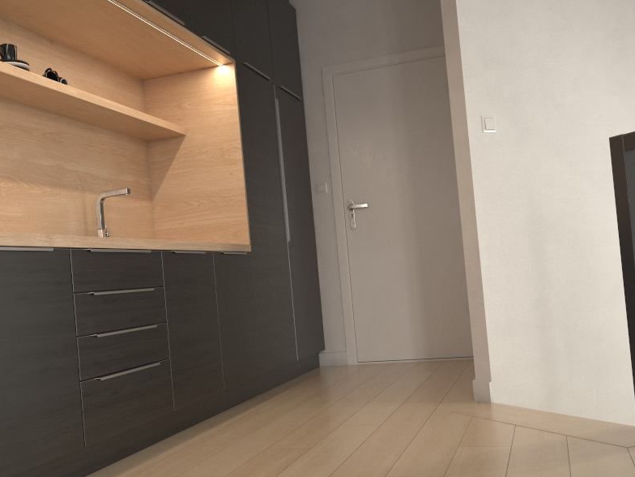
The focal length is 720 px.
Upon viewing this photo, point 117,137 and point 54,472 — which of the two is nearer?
point 54,472

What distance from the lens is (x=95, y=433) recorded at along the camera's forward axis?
8.24ft

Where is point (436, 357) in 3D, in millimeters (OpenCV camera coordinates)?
(815, 811, 4894)

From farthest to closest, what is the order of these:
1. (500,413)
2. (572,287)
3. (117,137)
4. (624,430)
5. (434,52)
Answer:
(434,52) → (117,137) → (572,287) → (500,413) → (624,430)

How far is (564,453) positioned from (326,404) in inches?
57.7

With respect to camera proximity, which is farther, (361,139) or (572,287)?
(361,139)

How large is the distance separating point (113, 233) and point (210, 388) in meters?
1.02

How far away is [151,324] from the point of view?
2.94 metres

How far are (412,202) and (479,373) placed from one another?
1.88 m

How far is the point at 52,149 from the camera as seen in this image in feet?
11.1

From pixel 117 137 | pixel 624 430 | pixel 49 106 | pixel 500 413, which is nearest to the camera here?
pixel 624 430

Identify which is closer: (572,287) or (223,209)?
(572,287)

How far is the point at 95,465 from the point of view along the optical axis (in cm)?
257

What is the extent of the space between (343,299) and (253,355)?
1321 millimetres

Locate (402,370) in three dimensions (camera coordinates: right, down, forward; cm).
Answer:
(54, 84, 455)

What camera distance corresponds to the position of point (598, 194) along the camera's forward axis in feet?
12.0

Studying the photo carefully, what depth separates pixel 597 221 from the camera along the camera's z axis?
3.62 meters

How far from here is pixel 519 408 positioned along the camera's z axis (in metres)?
3.05

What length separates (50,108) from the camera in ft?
10.9

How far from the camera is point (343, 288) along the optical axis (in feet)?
16.7

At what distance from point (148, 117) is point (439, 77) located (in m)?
2.13

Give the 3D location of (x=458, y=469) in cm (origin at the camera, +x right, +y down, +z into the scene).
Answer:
(44, 71, 221)

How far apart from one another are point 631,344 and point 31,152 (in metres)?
2.58
